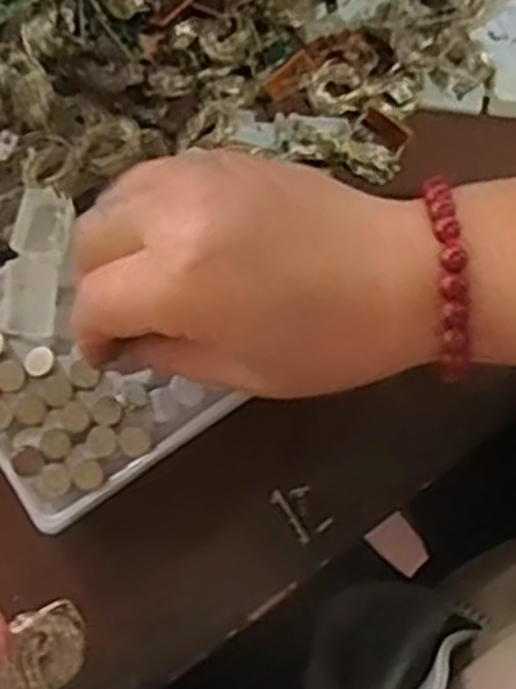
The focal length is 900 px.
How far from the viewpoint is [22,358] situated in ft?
1.095

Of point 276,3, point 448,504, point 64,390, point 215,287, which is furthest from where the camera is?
point 448,504

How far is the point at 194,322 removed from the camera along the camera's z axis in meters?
0.260

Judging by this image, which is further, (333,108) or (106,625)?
(333,108)

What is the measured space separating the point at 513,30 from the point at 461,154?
0.062 metres

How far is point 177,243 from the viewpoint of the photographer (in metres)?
0.259

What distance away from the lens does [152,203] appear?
273 mm

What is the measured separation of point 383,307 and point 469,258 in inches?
1.10

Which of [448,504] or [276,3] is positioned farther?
[448,504]

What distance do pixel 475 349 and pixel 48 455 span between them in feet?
0.504

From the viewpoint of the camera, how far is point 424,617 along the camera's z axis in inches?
14.18

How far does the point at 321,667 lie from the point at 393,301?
0.201 m

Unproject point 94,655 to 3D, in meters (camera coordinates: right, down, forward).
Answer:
(-0.059, 0.111, 0.325)

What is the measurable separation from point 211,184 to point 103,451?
10.8 centimetres

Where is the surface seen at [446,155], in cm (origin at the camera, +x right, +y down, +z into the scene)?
(8.1, -8.2, 39.2)

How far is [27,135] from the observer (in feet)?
1.182

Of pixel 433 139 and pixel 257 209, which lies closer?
pixel 257 209

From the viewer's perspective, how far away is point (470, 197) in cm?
27.4

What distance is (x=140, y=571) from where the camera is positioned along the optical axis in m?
0.335

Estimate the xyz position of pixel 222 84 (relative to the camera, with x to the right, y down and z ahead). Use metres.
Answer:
(-0.015, -0.111, 0.384)

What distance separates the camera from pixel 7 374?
1.081ft

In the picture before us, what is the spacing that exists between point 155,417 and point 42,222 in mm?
88

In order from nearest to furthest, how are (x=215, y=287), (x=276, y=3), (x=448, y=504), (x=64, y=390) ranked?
1. (x=215, y=287)
2. (x=64, y=390)
3. (x=276, y=3)
4. (x=448, y=504)
